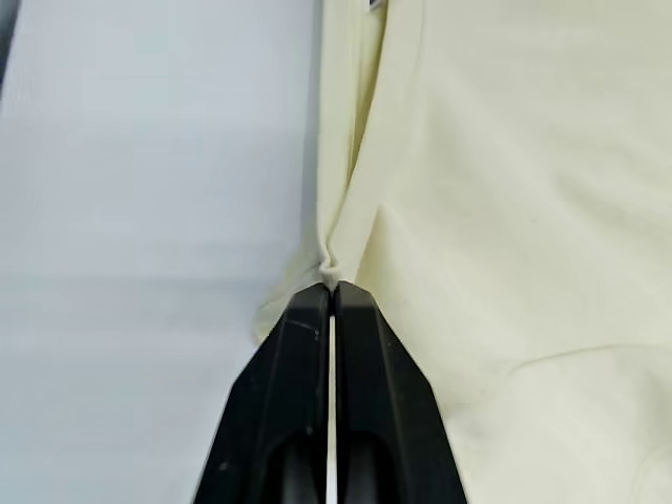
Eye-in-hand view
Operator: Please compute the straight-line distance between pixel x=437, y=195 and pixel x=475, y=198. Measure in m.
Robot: 0.02
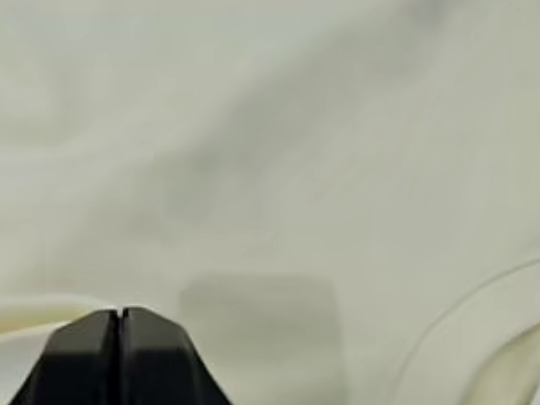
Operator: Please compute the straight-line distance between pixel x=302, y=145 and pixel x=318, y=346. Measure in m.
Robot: 0.07
